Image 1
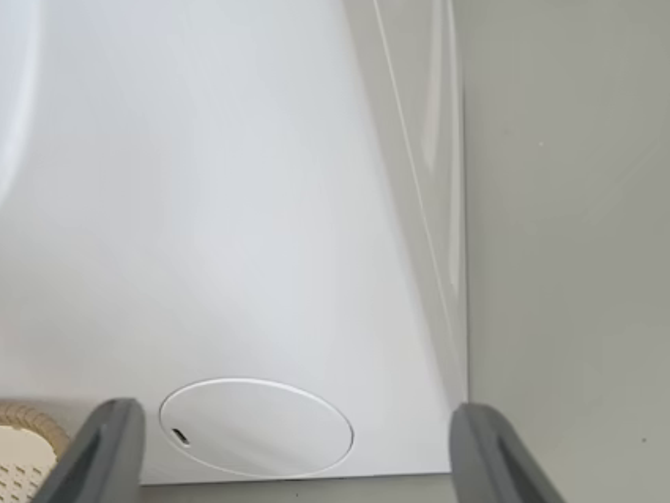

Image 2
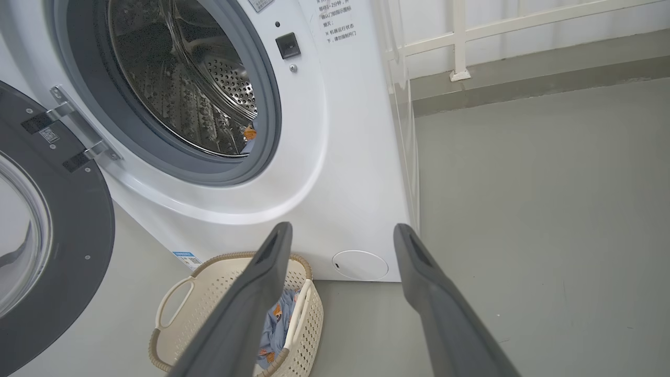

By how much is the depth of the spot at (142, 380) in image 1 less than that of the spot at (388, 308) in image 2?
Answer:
9.8 centimetres
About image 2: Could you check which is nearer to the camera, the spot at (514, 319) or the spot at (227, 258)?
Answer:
the spot at (514, 319)
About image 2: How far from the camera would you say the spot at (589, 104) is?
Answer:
approx. 72.2 centimetres
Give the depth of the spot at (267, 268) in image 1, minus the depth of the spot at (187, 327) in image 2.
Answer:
-17.3 centimetres
